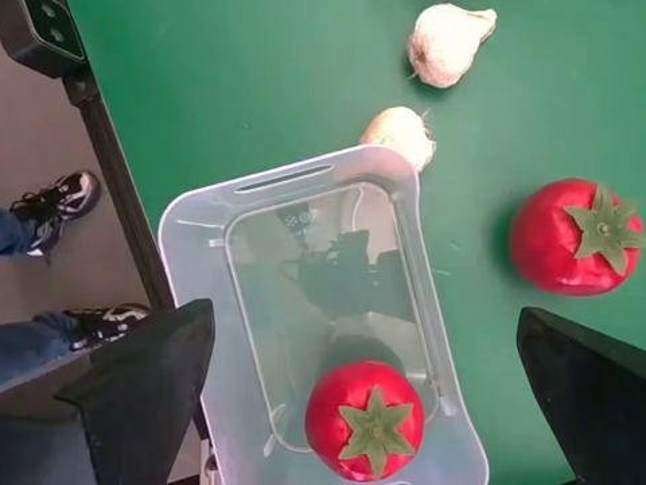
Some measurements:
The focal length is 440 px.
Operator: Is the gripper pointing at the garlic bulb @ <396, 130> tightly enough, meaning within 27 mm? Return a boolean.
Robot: false
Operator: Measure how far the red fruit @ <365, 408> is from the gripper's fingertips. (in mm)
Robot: 152
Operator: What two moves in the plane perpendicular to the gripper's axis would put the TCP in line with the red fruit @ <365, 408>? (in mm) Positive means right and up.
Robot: (9, -114)
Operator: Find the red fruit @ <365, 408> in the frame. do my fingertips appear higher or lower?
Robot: higher
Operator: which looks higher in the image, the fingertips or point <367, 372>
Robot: the fingertips
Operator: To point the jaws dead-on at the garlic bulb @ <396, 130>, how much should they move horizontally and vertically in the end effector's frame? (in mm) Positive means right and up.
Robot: (29, 29)
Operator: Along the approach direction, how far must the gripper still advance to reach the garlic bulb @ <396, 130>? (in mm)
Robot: 176
